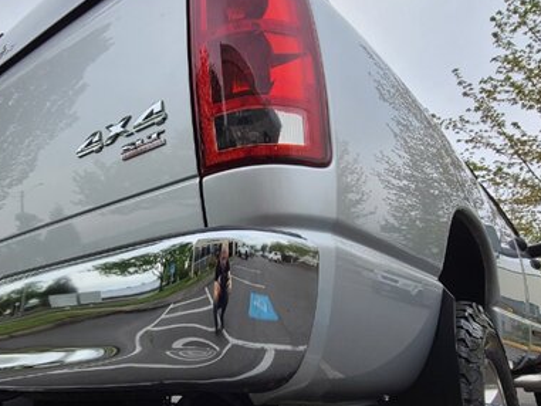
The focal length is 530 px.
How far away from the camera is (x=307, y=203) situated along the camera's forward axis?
3.75 ft

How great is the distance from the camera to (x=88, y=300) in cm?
109

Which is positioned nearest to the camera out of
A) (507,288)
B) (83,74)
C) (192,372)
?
(192,372)

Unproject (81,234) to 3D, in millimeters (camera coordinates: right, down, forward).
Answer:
(-491, 82, 1325)

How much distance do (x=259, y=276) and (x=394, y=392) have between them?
708 millimetres

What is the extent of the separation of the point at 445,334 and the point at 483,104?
14.4 meters

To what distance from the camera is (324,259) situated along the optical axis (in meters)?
1.11

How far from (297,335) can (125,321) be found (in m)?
0.34

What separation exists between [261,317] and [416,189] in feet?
2.93

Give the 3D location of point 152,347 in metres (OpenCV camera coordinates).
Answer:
(-0.23, 0.28, 1.00)

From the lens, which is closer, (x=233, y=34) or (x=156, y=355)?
(x=156, y=355)

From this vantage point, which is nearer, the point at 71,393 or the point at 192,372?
the point at 192,372

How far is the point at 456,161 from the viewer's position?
2500mm

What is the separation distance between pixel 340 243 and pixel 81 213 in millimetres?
658

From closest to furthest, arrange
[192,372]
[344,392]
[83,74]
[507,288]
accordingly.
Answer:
[192,372]
[344,392]
[83,74]
[507,288]

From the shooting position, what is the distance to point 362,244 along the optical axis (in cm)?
129

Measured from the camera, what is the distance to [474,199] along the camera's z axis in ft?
8.70

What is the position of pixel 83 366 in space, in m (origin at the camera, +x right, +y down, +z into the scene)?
(-0.39, 0.34, 1.05)

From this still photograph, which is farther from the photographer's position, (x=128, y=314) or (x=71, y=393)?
(x=71, y=393)

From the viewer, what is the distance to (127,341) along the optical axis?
3.37ft

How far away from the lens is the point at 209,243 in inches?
39.3

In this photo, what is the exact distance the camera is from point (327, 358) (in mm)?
1120

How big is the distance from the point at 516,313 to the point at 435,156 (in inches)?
65.3
